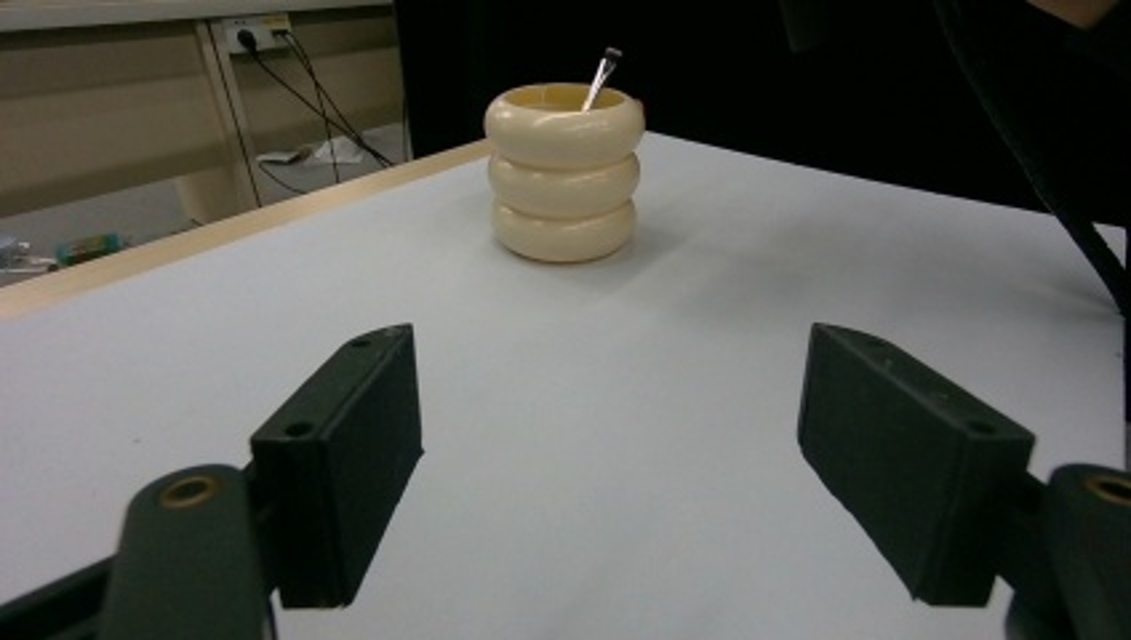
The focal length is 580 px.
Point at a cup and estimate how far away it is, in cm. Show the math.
Location: (564, 166)
Edges: (489, 173), (638, 173)
Apparent span = 638 - 489 = 149 px
True span: about 9.8 cm
Depth = focal length * true span / apparent span = 580 * 9.8 / 149 = 38.1 cm
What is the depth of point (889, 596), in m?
0.201
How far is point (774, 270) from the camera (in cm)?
39.7
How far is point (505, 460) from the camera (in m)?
0.250
